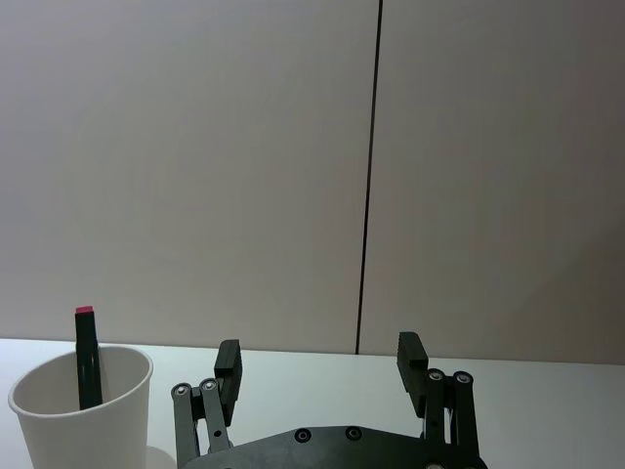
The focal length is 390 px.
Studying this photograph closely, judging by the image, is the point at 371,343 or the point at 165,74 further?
the point at 371,343

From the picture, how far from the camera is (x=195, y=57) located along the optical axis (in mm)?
444

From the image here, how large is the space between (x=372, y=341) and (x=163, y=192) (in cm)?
34.1

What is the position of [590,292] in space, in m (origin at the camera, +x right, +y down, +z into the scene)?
(0.362, 0.074, 0.491)

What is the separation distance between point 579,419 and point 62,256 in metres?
0.665

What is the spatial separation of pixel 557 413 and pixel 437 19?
0.463 meters

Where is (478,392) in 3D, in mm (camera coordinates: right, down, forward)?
(203, 190, 460)

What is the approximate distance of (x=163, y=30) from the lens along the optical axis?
17.22 inches

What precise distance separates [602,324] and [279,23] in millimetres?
556

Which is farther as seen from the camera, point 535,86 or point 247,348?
point 247,348

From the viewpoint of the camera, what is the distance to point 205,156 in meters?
0.474

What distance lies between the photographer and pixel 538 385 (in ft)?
1.556

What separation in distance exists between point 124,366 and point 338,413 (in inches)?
8.98

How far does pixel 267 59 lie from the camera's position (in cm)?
44.2

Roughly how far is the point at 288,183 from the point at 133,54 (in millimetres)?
234

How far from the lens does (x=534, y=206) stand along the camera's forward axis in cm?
46.7

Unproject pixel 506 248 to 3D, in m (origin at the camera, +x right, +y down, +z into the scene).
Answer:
(0.249, 0.017, 0.484)

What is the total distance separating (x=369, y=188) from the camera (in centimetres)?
47.8

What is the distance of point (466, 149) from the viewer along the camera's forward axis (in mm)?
455

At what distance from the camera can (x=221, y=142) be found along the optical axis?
1.539 feet
